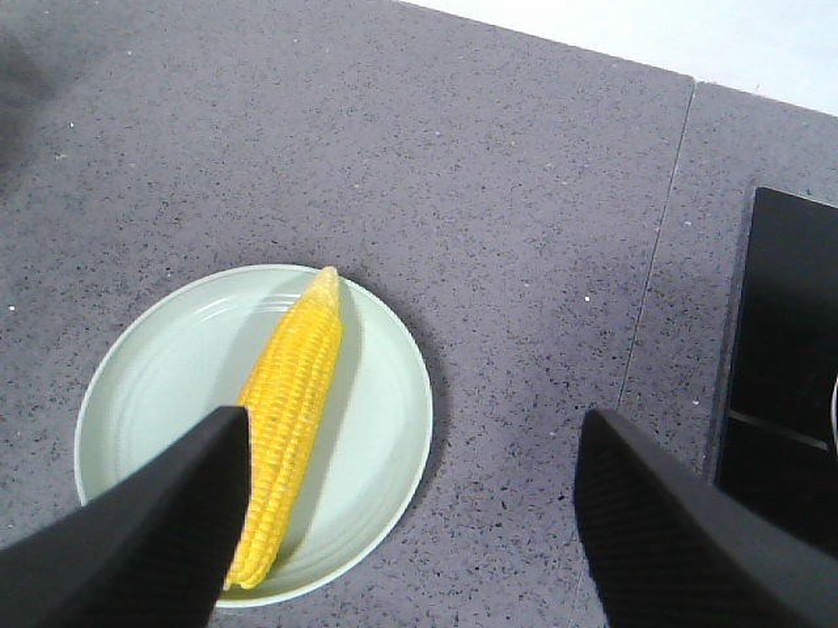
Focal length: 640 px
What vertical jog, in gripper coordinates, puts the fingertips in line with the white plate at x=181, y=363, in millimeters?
Move the gripper 109 mm down.
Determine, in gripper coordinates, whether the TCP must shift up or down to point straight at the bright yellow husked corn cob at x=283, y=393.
Shift down.
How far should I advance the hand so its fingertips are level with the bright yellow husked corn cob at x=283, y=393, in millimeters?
199 mm or so.
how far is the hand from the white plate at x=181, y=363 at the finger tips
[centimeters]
30.8 cm from the fingertips.
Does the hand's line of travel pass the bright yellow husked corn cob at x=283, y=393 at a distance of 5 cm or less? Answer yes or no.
no
